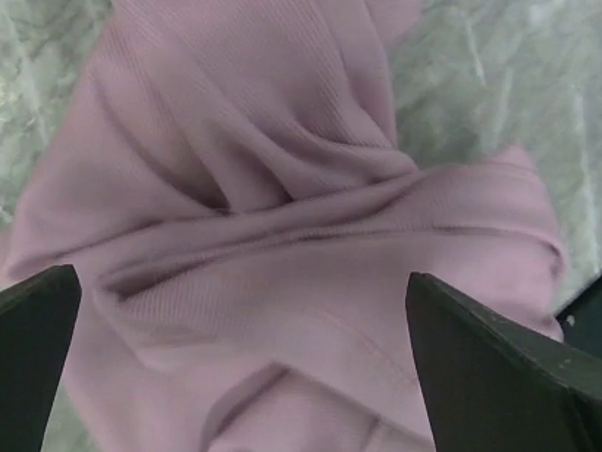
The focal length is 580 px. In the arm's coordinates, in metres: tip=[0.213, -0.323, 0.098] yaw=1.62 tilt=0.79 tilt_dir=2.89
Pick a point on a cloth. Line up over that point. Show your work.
Cloth: pixel (231, 197)
Spot straight below the gripper: (203, 243)
Gap right in the image ~ 0.009 m
Gap up in the image ~ 0.016 m
Image right, in the arm's axes = (cos(yaw), sin(yaw)) = (cos(1.62), sin(1.62)) = (-0.049, 0.999)
Image up, in the arm's axes = (-sin(yaw), cos(yaw)) = (-0.999, -0.049)
Move = gap right * image right + gap up * image up = 0.009 * (-0.049, 0.999) + 0.016 * (-0.999, -0.049) = (-0.016, 0.008) m
New position = tip + move = (0.213, -0.323) + (-0.016, 0.008) = (0.197, -0.315) m
Length of the move = sqrt((-0.016)**2 + 0.008**2) = 0.018 m
Lined up to begin with (within 0.02 m)? 0.018 < 0.02, so yes
